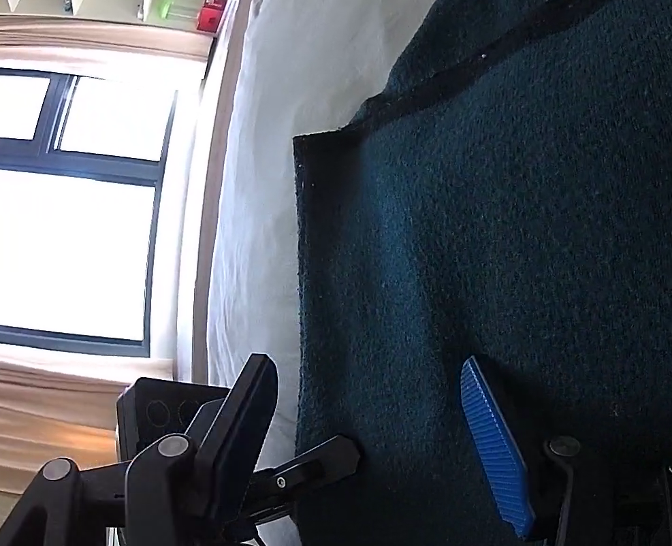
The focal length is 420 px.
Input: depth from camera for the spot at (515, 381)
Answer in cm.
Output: 11.0 cm
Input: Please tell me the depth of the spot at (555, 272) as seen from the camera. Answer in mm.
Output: 102 mm
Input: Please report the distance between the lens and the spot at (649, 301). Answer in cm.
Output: 7.6 cm
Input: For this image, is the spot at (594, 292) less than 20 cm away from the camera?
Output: yes
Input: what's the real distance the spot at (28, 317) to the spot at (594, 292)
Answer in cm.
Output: 301.8 cm
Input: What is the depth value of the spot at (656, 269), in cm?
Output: 7.5 cm
